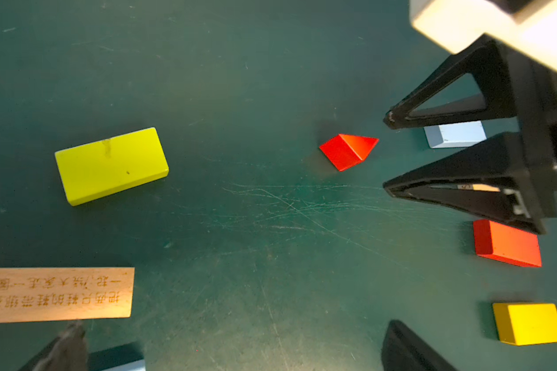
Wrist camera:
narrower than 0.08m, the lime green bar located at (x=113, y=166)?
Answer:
Yes.
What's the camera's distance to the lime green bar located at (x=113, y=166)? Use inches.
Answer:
~7in.
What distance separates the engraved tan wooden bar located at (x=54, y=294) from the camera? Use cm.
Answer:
~16cm.
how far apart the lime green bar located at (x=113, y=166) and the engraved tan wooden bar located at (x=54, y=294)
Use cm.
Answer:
~7cm.
